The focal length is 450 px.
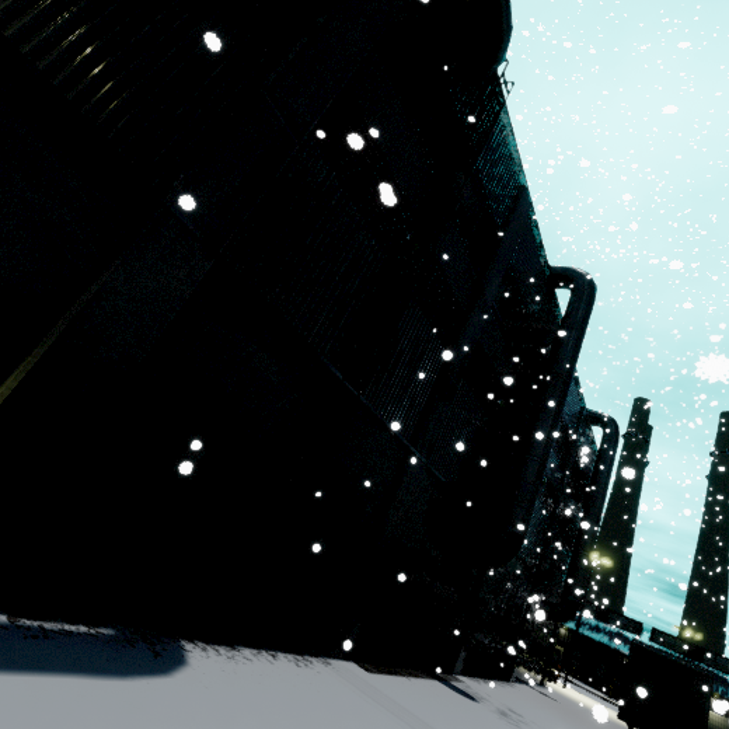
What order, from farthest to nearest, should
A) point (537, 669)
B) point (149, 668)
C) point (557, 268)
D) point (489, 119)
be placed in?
point (537, 669), point (557, 268), point (489, 119), point (149, 668)

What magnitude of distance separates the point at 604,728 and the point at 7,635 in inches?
1028

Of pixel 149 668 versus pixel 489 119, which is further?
pixel 489 119

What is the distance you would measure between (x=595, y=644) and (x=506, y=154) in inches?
2940

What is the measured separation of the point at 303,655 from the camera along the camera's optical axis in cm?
908

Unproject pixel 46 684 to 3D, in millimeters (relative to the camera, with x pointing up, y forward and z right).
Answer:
(-2863, 4215, -2835)

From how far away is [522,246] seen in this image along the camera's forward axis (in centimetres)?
1595

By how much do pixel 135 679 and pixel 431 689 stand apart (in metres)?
9.12

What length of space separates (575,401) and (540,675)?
16.6 metres

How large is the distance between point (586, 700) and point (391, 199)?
135 ft

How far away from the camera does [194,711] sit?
195 inches

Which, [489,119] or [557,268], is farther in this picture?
[557,268]

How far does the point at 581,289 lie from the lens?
17.7m

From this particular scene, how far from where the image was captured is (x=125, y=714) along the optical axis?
170 inches

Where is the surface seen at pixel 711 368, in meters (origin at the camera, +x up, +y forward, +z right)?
(-0.01, 1.95, 1.57)

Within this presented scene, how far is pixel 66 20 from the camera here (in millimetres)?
5046

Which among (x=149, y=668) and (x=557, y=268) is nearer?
(x=149, y=668)

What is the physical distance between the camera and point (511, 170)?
1441 cm

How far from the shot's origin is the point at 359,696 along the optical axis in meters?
8.18

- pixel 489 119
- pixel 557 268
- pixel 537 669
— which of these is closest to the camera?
pixel 489 119

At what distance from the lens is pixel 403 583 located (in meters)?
12.4

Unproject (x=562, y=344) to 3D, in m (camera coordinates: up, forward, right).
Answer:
(0.85, 16.81, 7.66)

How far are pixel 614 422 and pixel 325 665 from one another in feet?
81.6
